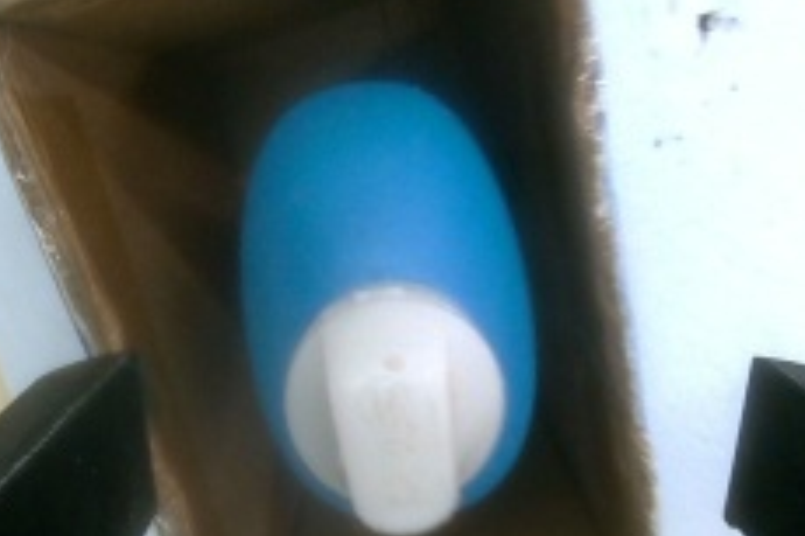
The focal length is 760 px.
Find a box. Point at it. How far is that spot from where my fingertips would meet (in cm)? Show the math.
Where the fingertips would meet: at (429, 422), depth ~ 11.4 cm
Box: at (148, 89), depth ~ 20.1 cm
Ahead = object depth - fingertip depth = 20.1 - 11.4 = 8.7 cm
Right of the fingertips ~ -6.7 cm
Down from the fingertips ~ -8.3 cm
Total distance = sqrt(ahead**2 + right**2 + down**2) = sqrt(8.7**2 + (-6.7)**2 + (-8.3)**2) = 13.8 cm
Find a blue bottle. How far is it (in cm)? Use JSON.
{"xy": [383, 260], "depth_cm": 13.2}
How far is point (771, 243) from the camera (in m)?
0.291
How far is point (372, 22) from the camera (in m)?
0.268
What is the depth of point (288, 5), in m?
0.210
